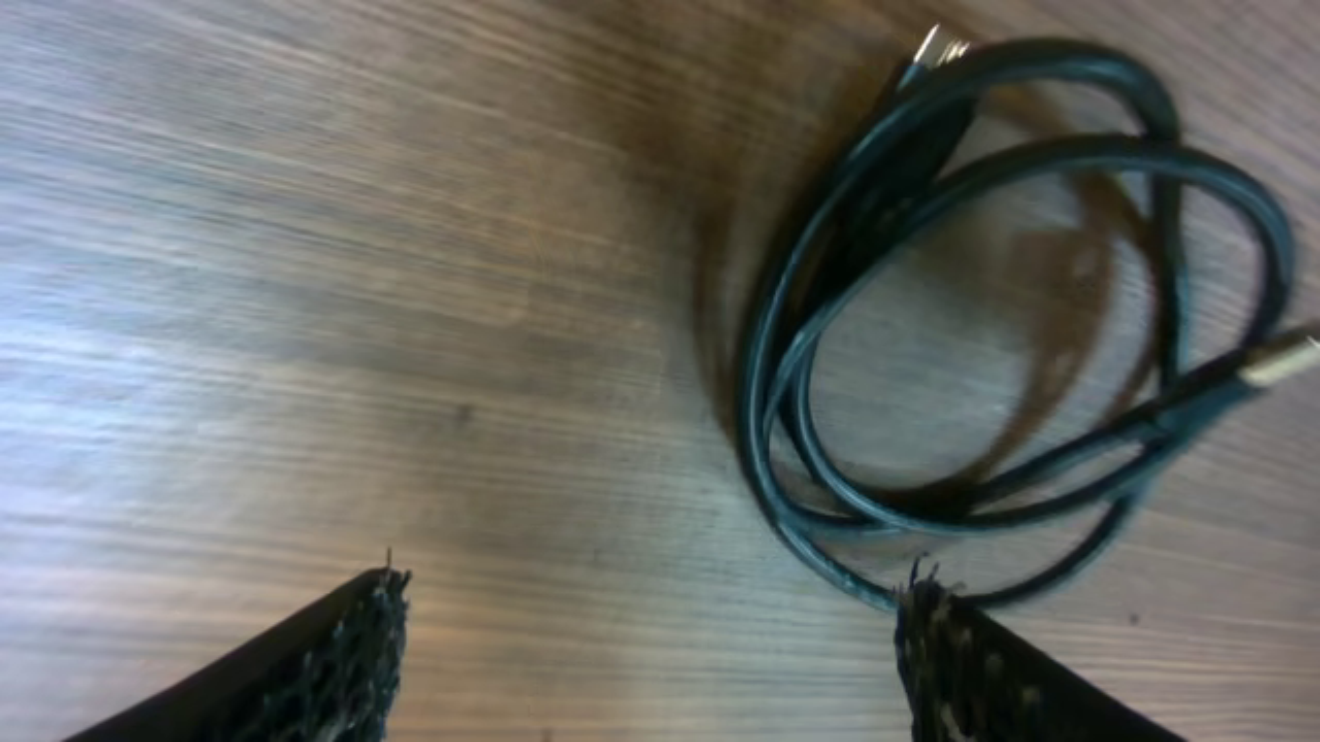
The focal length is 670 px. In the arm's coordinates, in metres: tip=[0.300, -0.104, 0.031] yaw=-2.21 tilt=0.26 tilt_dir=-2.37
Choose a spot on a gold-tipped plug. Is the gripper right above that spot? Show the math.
Gold-tipped plug: pixel (1285, 357)
Spot straight below the gripper: (598, 431)
Gap right in the picture ≈ 0.125 m
Gap up in the picture ≈ 0.019 m
Picture right, in the arm's axes = (cos(yaw), sin(yaw)) = (cos(-2.21), sin(-2.21)) = (-0.597, -0.803)
Picture up, in the arm's axes = (-sin(yaw), cos(yaw)) = (0.803, -0.597)
Move = gap right × picture right + gap up × picture up = 0.125 × (-0.597, -0.803) + 0.019 × (0.803, -0.597) = (-0.059, -0.112) m
Goal = tip + move = (0.300, -0.104) + (-0.059, -0.112) = (0.241, -0.216) m
Length of the move = √((-0.059)² + (-0.112)²) = 0.127 m
Lined up (within 0.02 m)? 0.127 ≥ 0.02, so no
